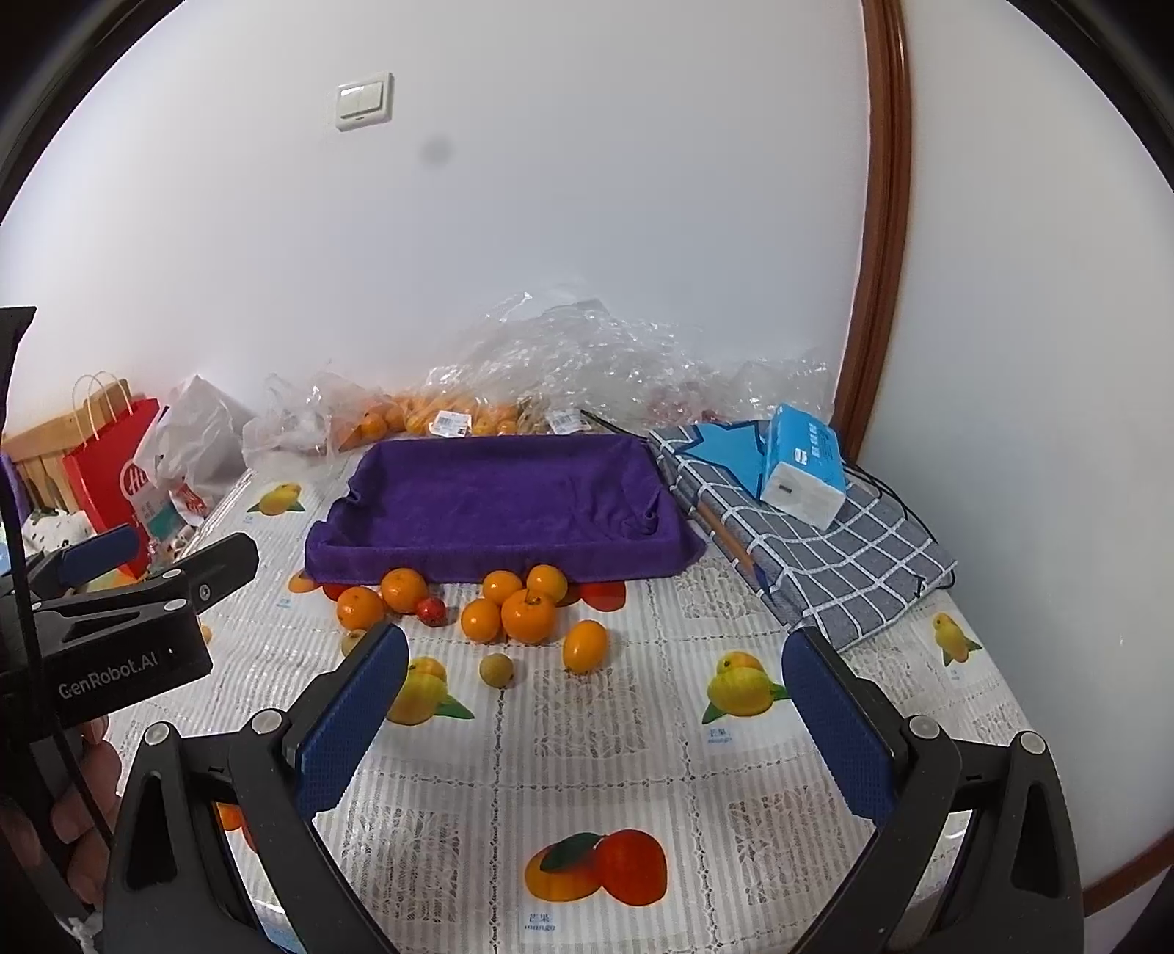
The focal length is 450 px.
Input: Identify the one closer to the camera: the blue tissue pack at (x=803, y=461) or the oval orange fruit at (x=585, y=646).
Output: The oval orange fruit.
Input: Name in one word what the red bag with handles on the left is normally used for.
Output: Carrying
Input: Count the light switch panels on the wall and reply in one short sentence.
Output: There is one light switch panel on the wall.
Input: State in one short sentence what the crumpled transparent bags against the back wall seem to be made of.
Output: They seem to be made of thin clear plastic.
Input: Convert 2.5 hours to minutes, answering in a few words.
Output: 150 minutes
